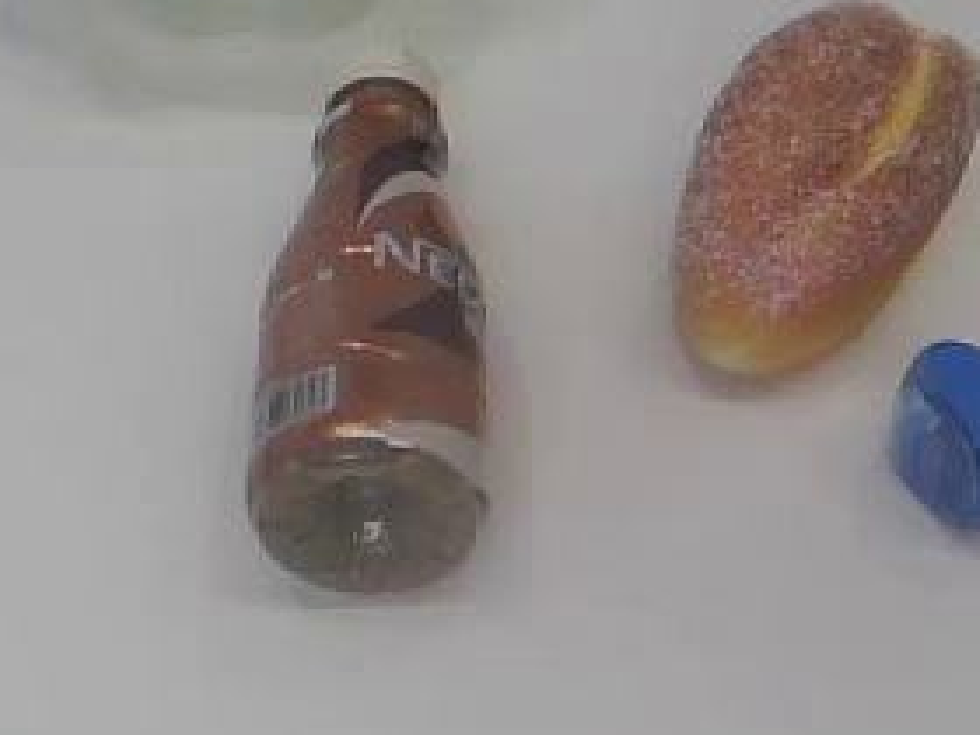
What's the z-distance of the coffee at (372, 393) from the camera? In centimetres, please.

~39.0 cm

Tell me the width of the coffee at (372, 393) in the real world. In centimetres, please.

~5.4 cm

